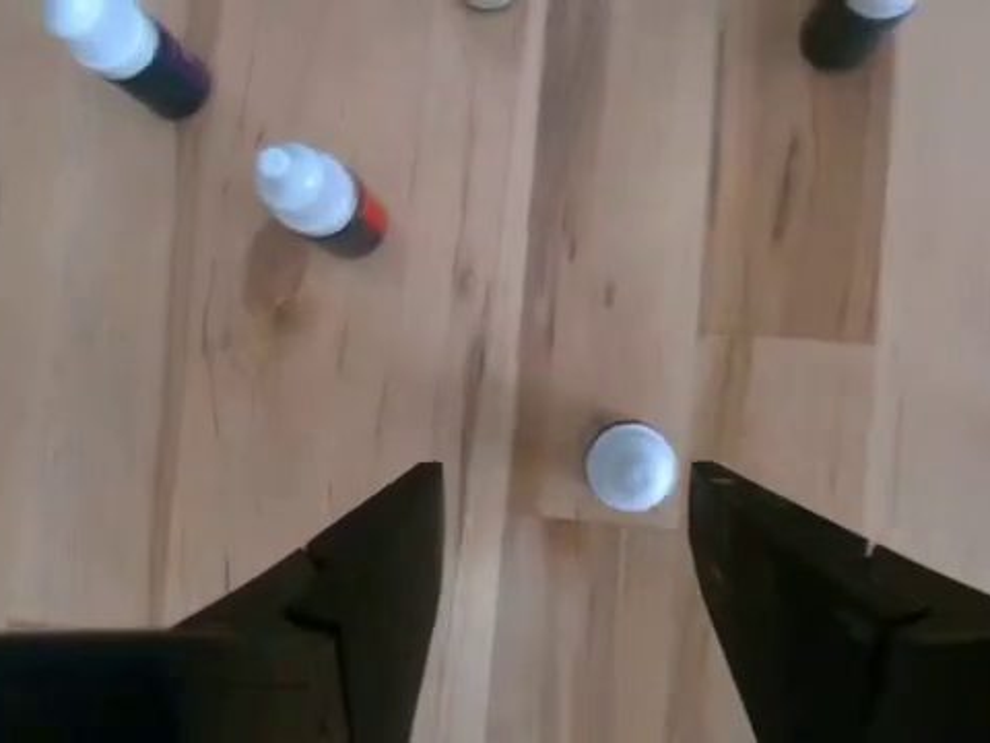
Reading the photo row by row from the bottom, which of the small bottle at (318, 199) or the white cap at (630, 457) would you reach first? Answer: the white cap
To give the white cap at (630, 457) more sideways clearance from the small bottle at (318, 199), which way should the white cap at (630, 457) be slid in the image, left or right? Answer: right
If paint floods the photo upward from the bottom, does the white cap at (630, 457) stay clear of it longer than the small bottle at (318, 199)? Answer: no
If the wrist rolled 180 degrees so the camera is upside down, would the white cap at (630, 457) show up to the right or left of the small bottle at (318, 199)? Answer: left
